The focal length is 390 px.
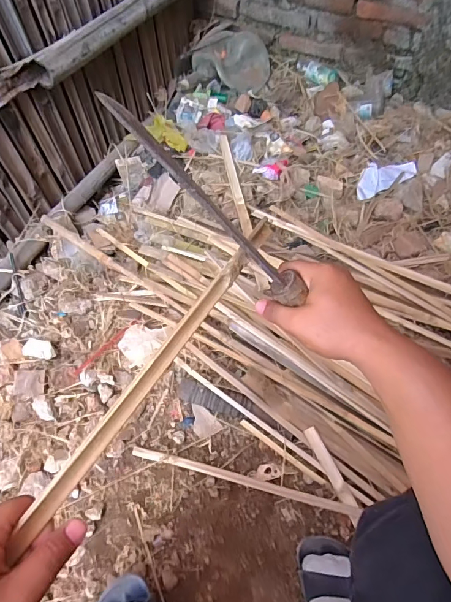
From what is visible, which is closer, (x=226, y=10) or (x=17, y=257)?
(x=17, y=257)

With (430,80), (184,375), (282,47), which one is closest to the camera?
(184,375)

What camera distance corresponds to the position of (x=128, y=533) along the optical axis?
682 mm

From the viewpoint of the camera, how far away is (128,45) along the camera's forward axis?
42.40 inches

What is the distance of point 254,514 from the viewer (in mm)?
697

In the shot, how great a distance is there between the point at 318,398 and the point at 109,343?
447 mm

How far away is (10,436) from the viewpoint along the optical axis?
72.8cm

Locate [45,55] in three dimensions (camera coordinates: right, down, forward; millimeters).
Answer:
(-370, -505, 809)

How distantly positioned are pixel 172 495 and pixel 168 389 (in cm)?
19.7

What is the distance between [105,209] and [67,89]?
29.2 centimetres

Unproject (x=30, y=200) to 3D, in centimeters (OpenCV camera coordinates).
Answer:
(-45.8, -23.6, 92.1)

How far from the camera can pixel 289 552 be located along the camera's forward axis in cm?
66.1

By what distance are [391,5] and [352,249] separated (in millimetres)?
779

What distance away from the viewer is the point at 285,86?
49.73 inches

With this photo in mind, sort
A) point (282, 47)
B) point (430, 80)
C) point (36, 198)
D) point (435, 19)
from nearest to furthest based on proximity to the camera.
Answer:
1. point (36, 198)
2. point (435, 19)
3. point (430, 80)
4. point (282, 47)

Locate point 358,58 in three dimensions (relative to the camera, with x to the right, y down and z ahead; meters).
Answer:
(0.423, -0.772, 1.252)

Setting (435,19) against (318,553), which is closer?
(318,553)

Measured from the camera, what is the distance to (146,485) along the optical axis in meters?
0.722

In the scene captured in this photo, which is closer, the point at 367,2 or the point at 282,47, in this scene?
the point at 367,2

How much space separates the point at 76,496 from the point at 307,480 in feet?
1.370

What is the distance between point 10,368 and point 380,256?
0.844 meters

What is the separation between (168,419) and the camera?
30.82 inches

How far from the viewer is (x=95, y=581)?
2.106 feet
